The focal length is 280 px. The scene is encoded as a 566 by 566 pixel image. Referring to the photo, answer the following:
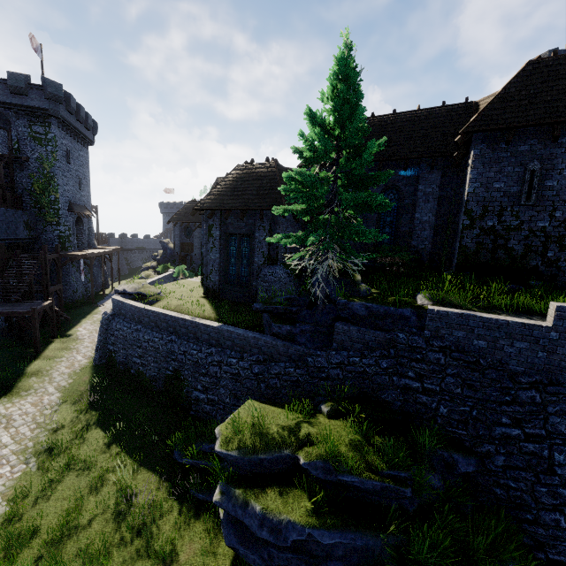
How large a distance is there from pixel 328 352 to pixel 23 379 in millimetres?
17964

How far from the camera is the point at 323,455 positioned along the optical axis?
7383 millimetres

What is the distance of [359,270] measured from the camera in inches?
632

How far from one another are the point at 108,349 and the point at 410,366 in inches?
674

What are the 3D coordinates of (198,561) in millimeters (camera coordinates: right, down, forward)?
(-2415, 7955, 8094)

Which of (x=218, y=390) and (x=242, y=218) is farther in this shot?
(x=242, y=218)

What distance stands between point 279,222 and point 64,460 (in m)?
14.6

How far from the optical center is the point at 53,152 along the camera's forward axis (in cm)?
2961

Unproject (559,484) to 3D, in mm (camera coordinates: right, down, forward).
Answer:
(7301, 5315, 7477)

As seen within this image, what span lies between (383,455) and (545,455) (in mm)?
4369

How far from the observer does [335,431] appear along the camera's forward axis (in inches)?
325

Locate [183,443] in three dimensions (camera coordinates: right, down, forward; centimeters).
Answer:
(-396, 639, 1127)

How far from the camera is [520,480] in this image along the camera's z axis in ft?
25.8

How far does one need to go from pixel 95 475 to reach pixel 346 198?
13.9 metres

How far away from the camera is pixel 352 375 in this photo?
33.2 feet

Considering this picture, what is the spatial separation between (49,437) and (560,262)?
22.3 m

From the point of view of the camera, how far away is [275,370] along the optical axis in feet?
38.5

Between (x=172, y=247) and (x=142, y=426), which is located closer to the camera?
(x=142, y=426)

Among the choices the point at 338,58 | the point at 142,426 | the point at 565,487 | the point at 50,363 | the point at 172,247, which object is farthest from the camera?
the point at 172,247

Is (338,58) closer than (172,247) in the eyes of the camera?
Yes

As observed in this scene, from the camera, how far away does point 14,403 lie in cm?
1459

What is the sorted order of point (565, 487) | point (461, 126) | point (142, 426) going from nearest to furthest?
point (565, 487) → point (142, 426) → point (461, 126)

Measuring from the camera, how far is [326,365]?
10633 mm
